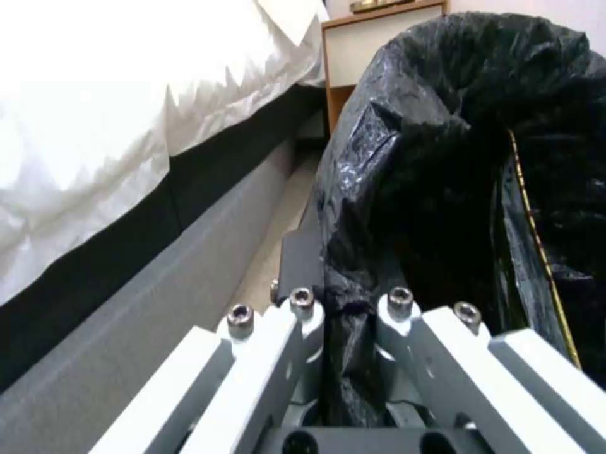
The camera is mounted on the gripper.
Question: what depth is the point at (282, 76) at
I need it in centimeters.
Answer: 88.7 cm

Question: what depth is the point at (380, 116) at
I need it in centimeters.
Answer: 10.2 cm

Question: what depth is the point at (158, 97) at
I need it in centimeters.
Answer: 49.3 cm

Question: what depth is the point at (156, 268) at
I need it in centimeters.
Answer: 56.5 cm

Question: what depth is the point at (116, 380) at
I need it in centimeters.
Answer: 48.2 cm

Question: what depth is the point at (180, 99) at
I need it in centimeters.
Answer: 53.9 cm

